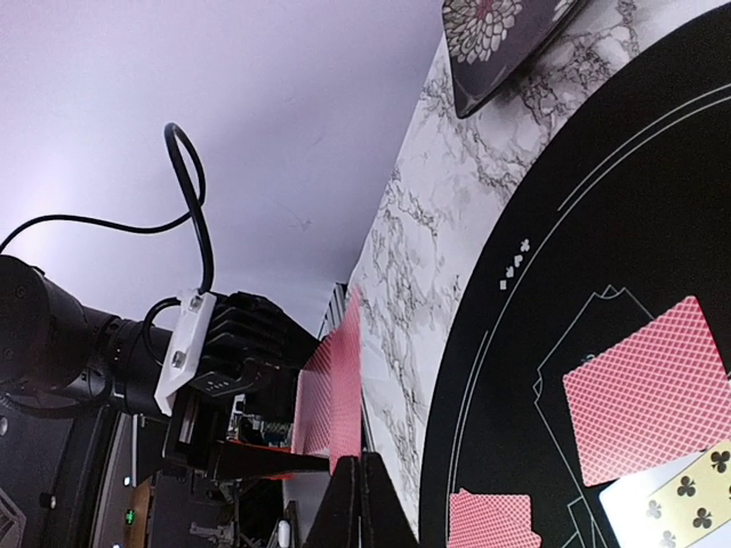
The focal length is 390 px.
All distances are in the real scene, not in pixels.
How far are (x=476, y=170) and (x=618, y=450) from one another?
9.75 inches

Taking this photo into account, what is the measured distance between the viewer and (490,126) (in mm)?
308

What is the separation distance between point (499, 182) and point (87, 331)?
29.4cm

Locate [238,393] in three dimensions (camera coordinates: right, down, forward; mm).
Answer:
(-48, 49, 149)

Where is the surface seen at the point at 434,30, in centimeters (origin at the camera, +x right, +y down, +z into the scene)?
(10.7, -32.8, 46.1)

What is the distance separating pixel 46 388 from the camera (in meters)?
0.145

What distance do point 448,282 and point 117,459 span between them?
5075 mm

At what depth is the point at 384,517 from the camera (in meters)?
0.065

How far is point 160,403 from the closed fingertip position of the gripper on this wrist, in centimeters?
12.5

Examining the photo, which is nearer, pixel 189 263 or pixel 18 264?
pixel 18 264

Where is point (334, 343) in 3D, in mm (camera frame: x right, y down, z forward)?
(-12, 38, 205)

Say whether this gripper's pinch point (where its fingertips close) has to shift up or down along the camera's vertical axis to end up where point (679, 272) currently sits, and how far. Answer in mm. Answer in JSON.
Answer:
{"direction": "up", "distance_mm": 51}

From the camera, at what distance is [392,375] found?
16.18 inches

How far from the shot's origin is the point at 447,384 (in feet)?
0.999

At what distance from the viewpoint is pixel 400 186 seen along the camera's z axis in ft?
1.607

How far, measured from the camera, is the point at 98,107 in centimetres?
45.5

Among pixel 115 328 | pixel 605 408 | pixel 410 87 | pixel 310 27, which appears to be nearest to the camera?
pixel 605 408

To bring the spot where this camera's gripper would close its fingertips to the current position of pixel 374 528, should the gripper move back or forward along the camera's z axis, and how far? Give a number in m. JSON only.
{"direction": "back", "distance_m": 0.031}

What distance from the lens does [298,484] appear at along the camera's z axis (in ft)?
2.362

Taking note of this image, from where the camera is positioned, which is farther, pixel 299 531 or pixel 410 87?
pixel 299 531

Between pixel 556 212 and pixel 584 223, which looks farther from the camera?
pixel 556 212

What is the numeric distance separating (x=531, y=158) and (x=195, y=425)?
10.72 inches

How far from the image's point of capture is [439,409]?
306mm

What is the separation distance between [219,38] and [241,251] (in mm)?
346

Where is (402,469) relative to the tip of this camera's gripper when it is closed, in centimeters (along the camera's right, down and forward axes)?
(4.4, 14.0, 25.1)

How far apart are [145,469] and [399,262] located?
0.938 meters

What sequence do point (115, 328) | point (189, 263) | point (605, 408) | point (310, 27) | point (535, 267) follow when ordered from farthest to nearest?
point (189, 263)
point (310, 27)
point (535, 267)
point (115, 328)
point (605, 408)
